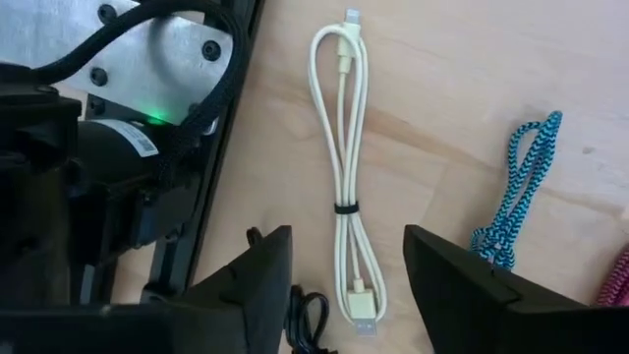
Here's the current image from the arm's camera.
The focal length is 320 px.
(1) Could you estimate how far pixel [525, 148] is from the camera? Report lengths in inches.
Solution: Close to 6.2 inches.
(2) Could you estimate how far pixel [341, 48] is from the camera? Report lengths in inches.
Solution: Close to 6.4 inches.
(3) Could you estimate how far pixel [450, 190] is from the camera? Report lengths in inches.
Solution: Close to 6.8 inches.
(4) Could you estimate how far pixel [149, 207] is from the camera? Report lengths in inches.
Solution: Close to 4.7 inches.
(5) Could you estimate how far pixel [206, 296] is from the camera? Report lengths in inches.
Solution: Close to 2.4 inches.
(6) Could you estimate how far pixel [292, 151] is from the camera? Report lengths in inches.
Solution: Close to 7.2 inches.
